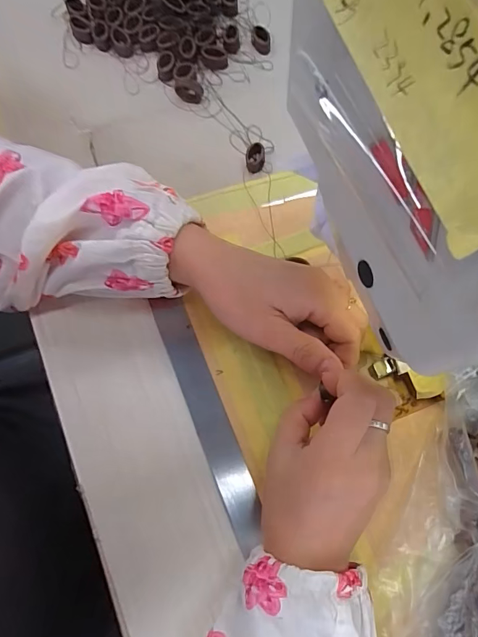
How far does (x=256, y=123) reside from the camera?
1.179 feet

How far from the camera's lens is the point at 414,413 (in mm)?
258

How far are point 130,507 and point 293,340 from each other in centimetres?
14.9

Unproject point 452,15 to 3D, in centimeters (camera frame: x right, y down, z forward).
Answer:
(3.9, -5.4, 7.4)

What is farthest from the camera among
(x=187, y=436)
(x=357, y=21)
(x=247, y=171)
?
(x=247, y=171)

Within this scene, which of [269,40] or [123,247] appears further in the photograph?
[269,40]

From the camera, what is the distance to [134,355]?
11.60 inches

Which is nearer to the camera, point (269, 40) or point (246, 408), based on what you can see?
point (246, 408)

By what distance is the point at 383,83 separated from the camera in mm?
90

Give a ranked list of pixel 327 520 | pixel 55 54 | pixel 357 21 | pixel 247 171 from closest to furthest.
pixel 357 21
pixel 327 520
pixel 247 171
pixel 55 54

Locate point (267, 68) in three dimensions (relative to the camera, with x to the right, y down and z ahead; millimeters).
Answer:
(31, -215, 389)

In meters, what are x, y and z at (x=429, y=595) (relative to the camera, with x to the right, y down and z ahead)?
(0.106, 0.157, 0.189)

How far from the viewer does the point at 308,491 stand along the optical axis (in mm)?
179

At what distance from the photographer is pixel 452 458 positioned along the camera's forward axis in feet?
0.719

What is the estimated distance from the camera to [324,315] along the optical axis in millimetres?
234

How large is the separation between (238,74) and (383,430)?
1.084ft

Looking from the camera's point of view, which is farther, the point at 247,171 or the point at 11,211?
the point at 247,171

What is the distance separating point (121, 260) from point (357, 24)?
183mm

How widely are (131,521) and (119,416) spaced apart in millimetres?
68

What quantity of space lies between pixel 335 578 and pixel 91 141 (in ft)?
1.160

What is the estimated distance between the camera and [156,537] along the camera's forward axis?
0.246 meters

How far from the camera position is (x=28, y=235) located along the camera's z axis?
247 mm

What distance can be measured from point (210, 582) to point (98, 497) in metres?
0.088
